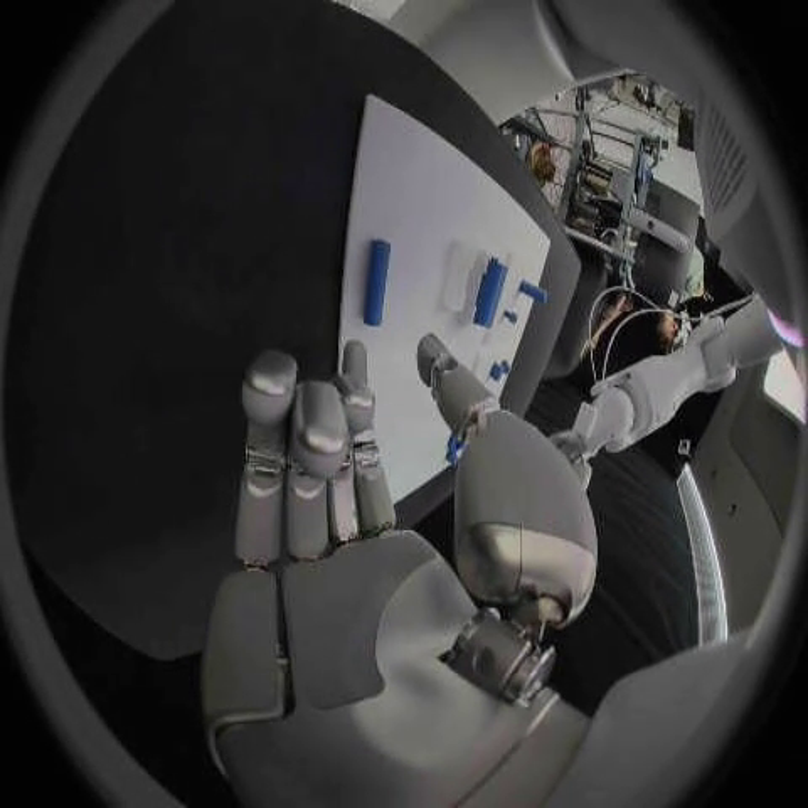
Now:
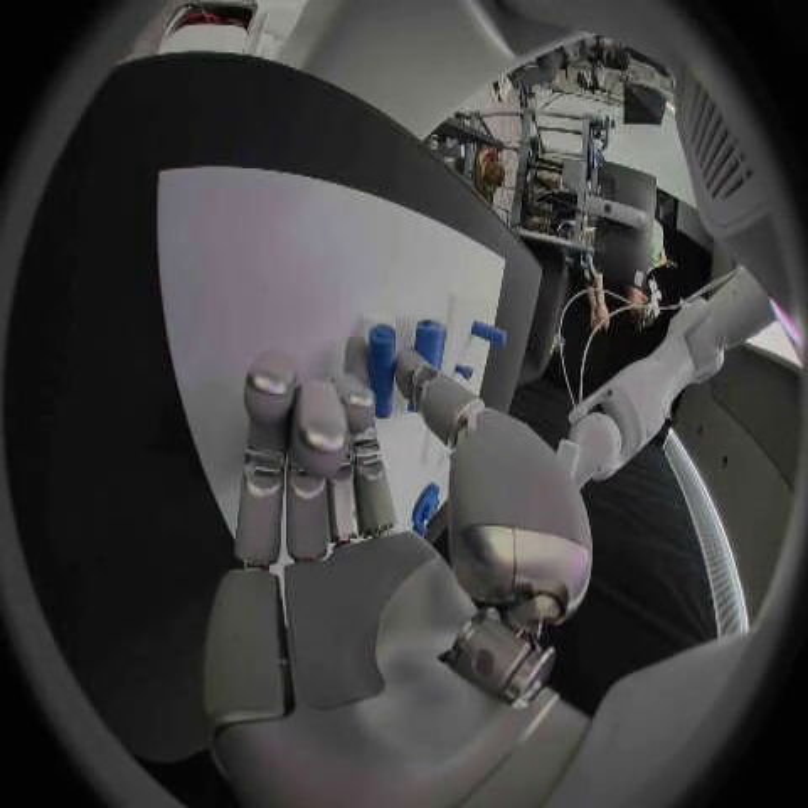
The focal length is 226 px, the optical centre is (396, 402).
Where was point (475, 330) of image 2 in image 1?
[522, 287]
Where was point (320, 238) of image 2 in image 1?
[443, 177]
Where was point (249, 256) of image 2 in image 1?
[406, 170]
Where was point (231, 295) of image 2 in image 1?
[392, 188]
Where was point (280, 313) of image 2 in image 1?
[415, 214]
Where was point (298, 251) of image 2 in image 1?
[431, 180]
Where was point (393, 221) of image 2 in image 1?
[481, 183]
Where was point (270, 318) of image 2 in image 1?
[409, 214]
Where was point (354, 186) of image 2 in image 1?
[464, 152]
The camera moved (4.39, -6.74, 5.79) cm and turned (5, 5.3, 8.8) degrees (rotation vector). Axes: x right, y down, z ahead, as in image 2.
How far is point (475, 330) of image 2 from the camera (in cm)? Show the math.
Match in image 1: (522, 287)
Lens distortion: too large to triangulate
Estimated depth ≈ 26.6 cm
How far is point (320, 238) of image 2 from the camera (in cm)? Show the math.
Match in image 1: (443, 177)
Lens distortion: too large to triangulate
Estimated depth ≈ 10.9 cm
